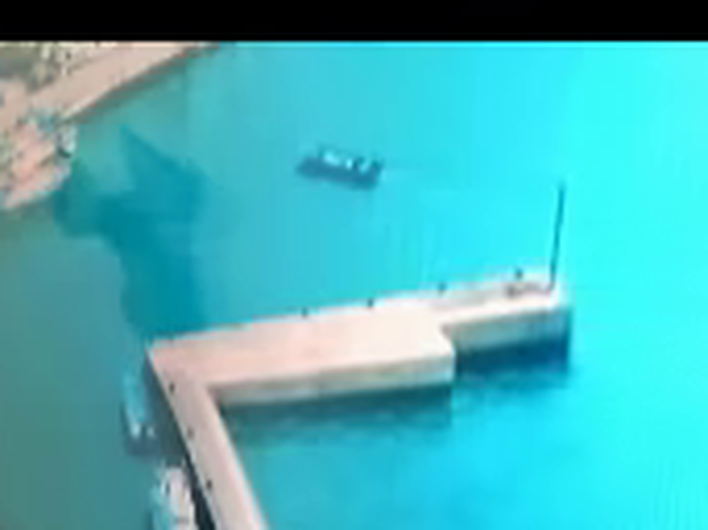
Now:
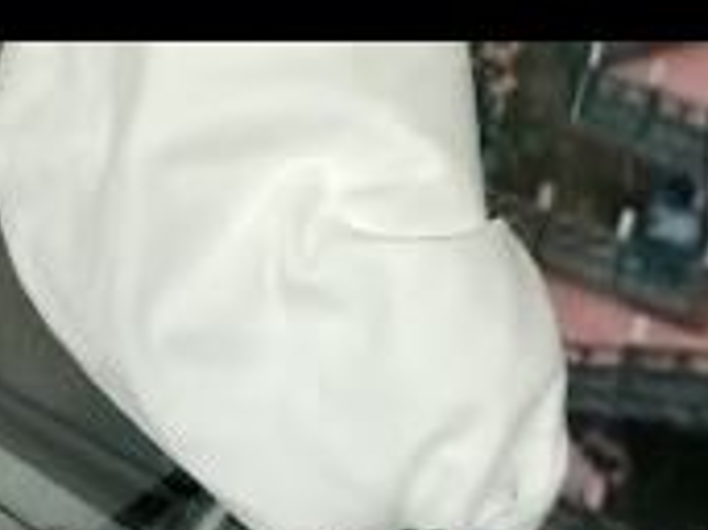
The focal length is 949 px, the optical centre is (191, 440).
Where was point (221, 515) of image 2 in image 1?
out of view
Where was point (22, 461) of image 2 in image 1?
out of view
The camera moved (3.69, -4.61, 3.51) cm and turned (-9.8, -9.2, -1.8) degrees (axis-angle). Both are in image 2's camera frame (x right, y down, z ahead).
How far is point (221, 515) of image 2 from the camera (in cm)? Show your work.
Match in image 1: out of view, so can't triangulate
Depth by eye ≈ 47.1 cm
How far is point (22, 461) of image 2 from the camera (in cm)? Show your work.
Match in image 1: out of view, so can't triangulate
Depth by eye ≈ 64.1 cm
